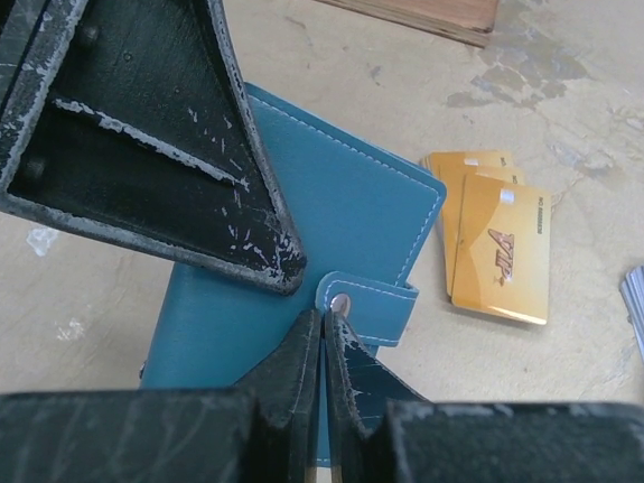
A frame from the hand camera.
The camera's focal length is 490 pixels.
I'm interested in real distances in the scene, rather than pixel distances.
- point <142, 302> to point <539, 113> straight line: 11.2 inches.
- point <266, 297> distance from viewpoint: 5.7 inches.
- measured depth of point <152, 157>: 4.4 inches.
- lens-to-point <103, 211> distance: 4.3 inches.
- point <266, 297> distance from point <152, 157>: 2.1 inches.
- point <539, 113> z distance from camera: 13.1 inches.
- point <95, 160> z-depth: 4.2 inches.
